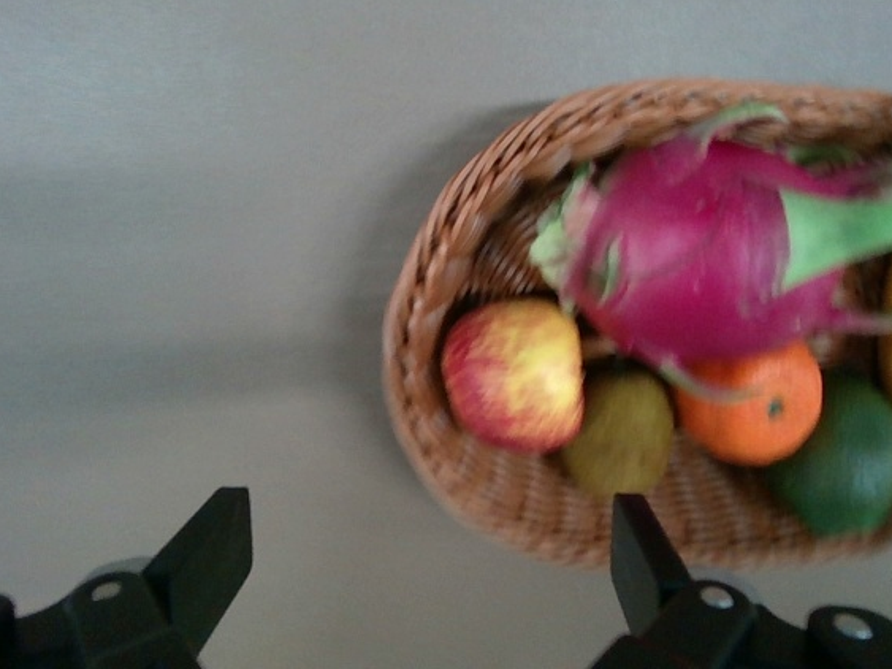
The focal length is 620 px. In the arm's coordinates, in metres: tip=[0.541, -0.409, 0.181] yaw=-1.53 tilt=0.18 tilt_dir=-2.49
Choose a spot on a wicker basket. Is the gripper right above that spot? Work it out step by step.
Wicker basket: pixel (721, 519)
Spot straight below the gripper: (420, 376)
Offset right in the image ≈ 0.154 m
Offset up in the image ≈ -0.094 m
Image right, in the arm's axes = (cos(yaw), sin(yaw)) = (cos(-1.53), sin(-1.53)) = (0.041, -0.999)
Image up, in the arm's axes = (-sin(yaw), cos(yaw)) = (0.999, 0.041)
Move = offset right * image right + offset up * image up = 0.154 * (0.041, -0.999) + (-0.094) * (0.999, 0.041) = (-0.088, -0.158) m
New position = tip + move = (0.541, -0.409) + (-0.088, -0.158) = (0.453, -0.567) m
Distance to move = sqrt((-0.088)^2 + (-0.158)^2) = 0.181 m
Lined up (within 0.02 m)? 0.181 >= 0.02, so no
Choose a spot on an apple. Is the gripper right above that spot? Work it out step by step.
Apple: pixel (514, 351)
Spot straight below the gripper: (420, 376)
Offset right in the image ≈ 0.038 m
Offset up in the image ≈ 0.017 m
Image right, in the arm's axes = (cos(yaw), sin(yaw)) = (cos(-1.53), sin(-1.53)) = (0.041, -0.999)
Image up, in the arm's axes = (-sin(yaw), cos(yaw)) = (0.999, 0.041)
Move = offset right * image right + offset up * image up = 0.038 * (0.041, -0.999) + 0.017 * (0.999, 0.041) = (0.019, -0.037) m
New position = tip + move = (0.541, -0.409) + (0.019, -0.037) = (0.560, -0.446) m
Distance to move = sqrt(0.019^2 + (-0.037)^2) = 0.042 m
Lined up (within 0.02 m)? 0.042 >= 0.02, so no
